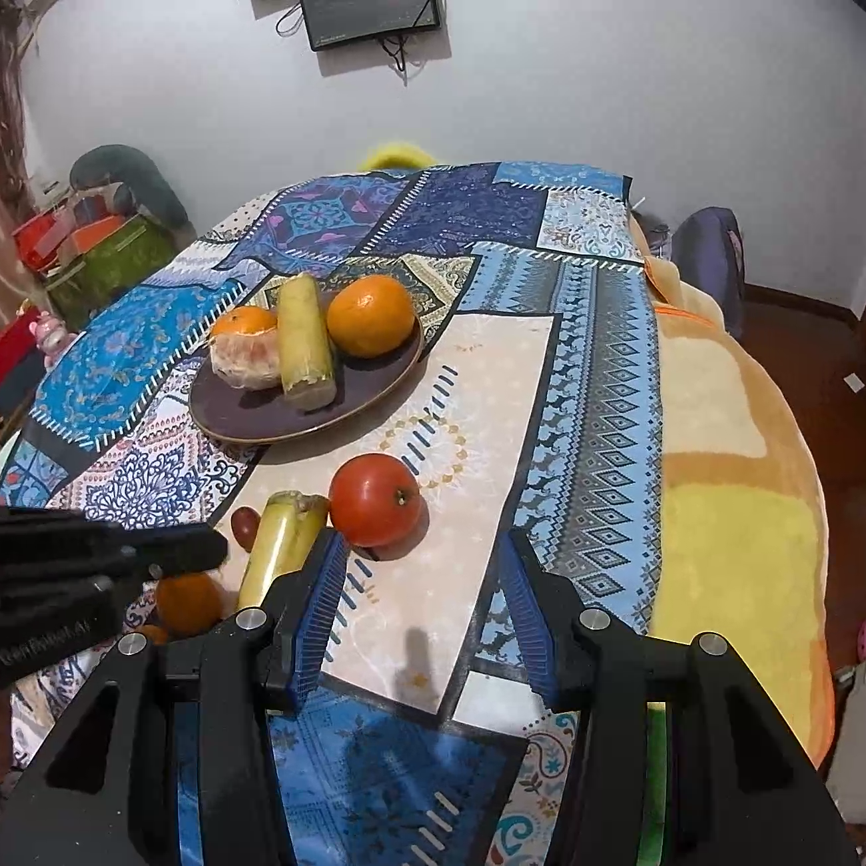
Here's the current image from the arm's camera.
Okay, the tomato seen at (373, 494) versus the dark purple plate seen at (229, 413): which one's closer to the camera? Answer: tomato
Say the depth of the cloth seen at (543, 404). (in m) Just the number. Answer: 0.259
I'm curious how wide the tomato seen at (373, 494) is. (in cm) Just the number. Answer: 4.5
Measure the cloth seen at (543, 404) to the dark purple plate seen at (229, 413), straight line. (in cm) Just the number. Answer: 22.6
